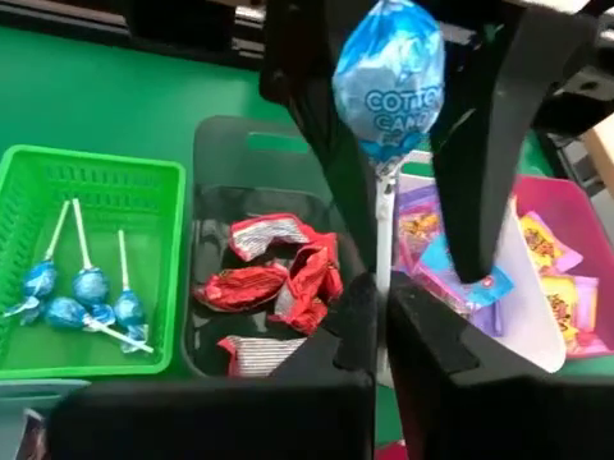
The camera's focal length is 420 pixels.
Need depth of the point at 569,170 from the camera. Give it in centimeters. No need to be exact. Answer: The depth is 54 cm.
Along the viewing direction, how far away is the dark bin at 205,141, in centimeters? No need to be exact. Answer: Around 33 cm.
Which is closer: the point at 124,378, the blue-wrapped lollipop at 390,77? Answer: The nearer one is the blue-wrapped lollipop at 390,77.
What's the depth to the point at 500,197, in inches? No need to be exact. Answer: Roughly 4 in from the viewpoint.
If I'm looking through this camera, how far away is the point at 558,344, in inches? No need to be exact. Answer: Estimated at 12 in.
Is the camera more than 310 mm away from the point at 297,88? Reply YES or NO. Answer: NO
